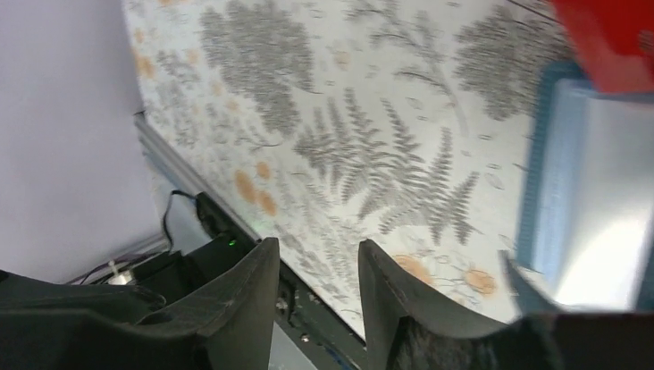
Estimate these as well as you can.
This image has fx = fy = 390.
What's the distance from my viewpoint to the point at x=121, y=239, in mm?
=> About 724 mm
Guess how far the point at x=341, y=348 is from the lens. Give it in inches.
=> About 15.7 in
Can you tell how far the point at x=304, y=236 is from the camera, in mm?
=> About 368 mm
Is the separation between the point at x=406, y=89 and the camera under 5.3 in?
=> No
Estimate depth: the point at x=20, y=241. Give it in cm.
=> About 58.5 cm
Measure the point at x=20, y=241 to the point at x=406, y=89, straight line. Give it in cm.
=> About 65.4 cm
